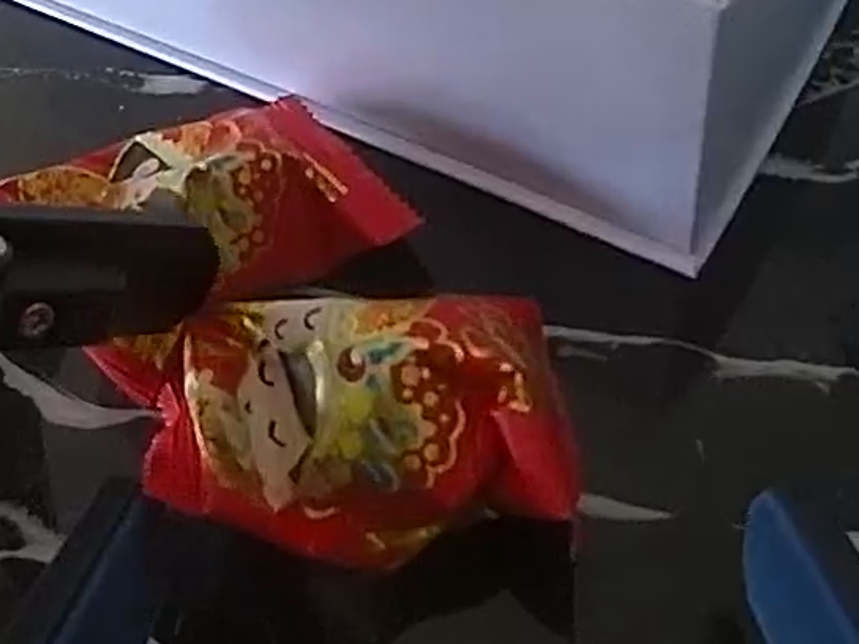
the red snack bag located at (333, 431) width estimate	3.6 cm
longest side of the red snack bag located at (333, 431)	5.6 cm
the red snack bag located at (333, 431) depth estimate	12.6 cm
